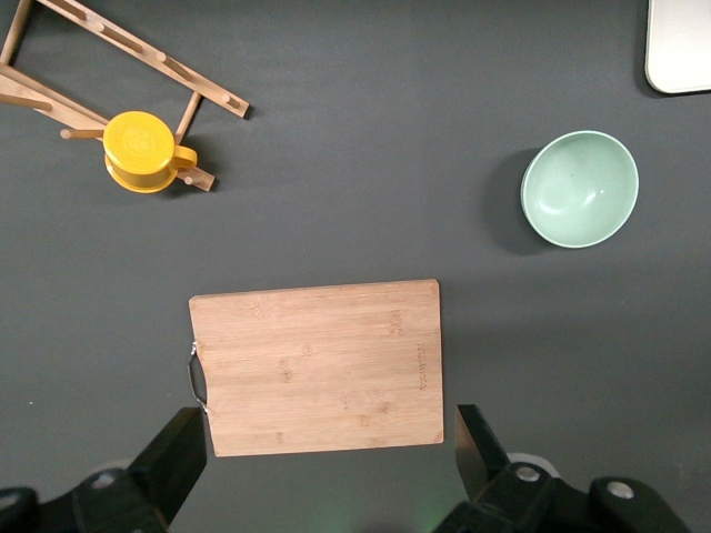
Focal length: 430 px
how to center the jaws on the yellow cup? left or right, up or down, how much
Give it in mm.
left: 215; up: 162
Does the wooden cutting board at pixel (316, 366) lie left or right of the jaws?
left
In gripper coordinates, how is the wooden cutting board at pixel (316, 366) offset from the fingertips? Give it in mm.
left: 49; down: 106; forward: 416
